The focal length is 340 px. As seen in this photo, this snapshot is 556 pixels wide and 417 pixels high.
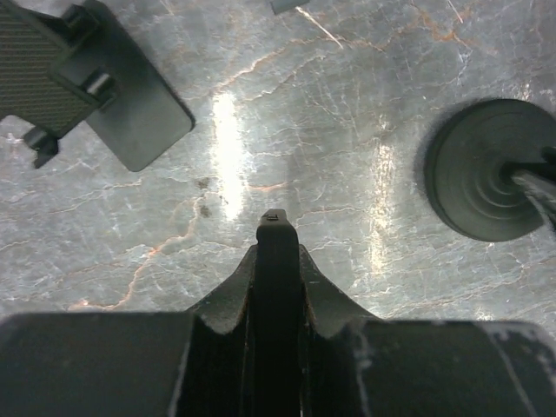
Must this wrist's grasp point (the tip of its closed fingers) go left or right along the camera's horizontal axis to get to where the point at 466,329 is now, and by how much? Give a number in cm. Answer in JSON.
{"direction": "right", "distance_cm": 2.0}

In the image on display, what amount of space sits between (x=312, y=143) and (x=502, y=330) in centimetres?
25.5

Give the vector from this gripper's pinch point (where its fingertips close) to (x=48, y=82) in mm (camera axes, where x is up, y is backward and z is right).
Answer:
(85, -25, -120)

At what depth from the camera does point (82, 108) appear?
0.634ft

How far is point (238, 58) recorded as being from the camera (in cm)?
25.8

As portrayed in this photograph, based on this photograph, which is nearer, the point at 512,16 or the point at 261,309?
the point at 261,309

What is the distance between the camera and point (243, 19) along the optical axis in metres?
0.249

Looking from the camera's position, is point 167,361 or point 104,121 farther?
point 104,121

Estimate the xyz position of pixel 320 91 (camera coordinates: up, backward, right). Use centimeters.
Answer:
(9.3, -26.6, 2.9)

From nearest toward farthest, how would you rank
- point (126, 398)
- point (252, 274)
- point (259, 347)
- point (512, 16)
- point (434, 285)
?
point (126, 398) → point (259, 347) → point (252, 274) → point (512, 16) → point (434, 285)

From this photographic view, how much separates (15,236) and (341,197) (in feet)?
0.992

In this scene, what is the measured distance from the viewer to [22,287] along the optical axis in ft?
1.085

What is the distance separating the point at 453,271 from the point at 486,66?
0.178 m

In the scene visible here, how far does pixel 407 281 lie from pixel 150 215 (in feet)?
0.803

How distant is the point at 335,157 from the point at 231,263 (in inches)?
5.34

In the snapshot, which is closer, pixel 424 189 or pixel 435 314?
pixel 424 189

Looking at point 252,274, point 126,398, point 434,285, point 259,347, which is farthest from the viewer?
point 434,285

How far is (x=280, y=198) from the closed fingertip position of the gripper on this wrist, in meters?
0.149

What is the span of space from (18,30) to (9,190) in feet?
0.654

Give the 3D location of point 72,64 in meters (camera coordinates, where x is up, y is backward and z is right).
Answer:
(0.110, -0.254, -0.159)

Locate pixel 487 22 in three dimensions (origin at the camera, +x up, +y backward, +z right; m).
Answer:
(0.138, -0.247, 0.151)

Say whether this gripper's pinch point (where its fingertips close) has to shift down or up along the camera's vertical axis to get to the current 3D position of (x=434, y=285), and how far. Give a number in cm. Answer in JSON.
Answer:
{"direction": "down", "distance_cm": 5.3}

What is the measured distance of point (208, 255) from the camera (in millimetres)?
315

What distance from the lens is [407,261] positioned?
0.314 metres

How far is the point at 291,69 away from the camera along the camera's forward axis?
261 millimetres

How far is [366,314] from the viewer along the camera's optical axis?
0.246 ft

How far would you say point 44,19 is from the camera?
21.0 cm
